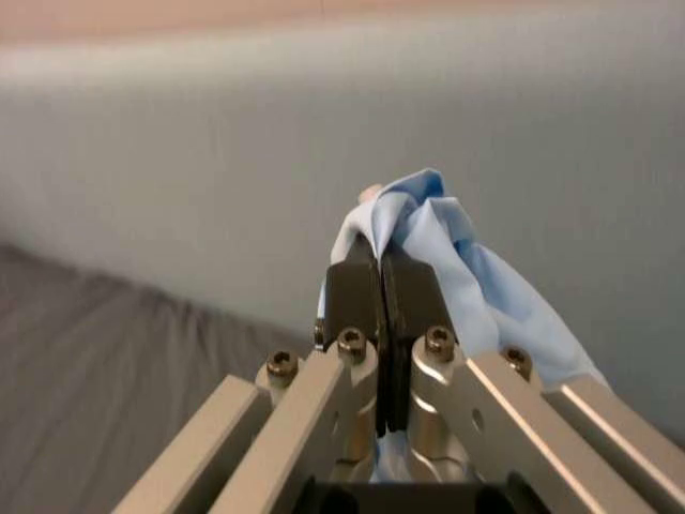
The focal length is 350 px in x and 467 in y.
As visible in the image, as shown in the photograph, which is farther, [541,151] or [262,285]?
[262,285]

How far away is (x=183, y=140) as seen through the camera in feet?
1.88

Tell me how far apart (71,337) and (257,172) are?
547 mm

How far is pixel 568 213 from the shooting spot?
0.38 metres

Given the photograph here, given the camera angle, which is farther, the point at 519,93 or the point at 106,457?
the point at 106,457

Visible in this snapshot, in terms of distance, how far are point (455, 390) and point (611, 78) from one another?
0.38 m

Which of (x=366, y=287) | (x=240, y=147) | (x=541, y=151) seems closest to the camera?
(x=366, y=287)

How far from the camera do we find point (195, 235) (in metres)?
0.66

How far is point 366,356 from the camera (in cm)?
9.3

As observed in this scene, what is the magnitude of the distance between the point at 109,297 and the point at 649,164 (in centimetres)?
102.1

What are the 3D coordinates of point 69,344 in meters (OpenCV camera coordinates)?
(-0.570, 0.134, 0.726)

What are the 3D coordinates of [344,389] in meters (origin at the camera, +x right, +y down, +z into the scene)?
(0.001, 0.022, 0.080)

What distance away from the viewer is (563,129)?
0.35 metres

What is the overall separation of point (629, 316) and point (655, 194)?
11.9 centimetres

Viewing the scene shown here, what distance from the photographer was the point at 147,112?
0.59 meters

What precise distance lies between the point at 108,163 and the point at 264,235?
0.36m

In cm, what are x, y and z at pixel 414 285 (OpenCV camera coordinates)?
(2.5, 0.6, 11.2)

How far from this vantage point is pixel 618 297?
0.40m

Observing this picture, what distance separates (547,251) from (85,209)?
913mm

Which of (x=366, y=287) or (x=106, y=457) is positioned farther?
(x=106, y=457)

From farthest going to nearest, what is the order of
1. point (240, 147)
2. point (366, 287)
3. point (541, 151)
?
point (240, 147)
point (541, 151)
point (366, 287)

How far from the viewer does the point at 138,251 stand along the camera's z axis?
29.99 inches

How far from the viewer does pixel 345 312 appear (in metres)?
0.10
